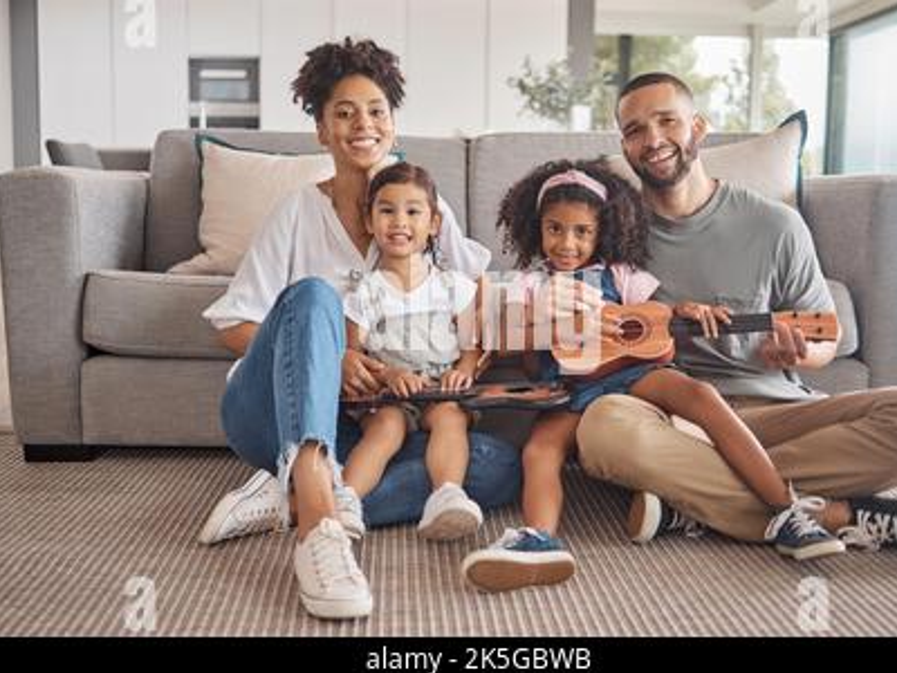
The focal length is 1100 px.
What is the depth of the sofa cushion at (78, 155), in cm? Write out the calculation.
Edge pixels: (46, 151), (100, 157)
Real size ≈ 16.1 cm
Size in the image = √((100 − 46)² + (157 − 151)²) = 54 px
Depth = focal length × real size / size in the image = 1100 × 16.1 / 54 = 328.0 cm
